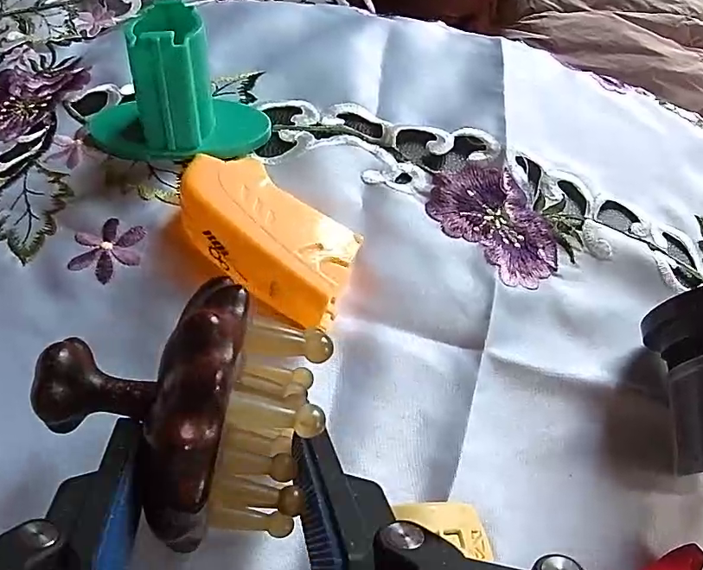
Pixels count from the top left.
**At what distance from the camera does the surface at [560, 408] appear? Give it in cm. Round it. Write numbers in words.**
seventeen centimetres

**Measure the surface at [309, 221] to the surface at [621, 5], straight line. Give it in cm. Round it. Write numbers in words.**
forty-two centimetres

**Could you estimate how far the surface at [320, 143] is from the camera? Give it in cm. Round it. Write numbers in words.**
twenty-two centimetres

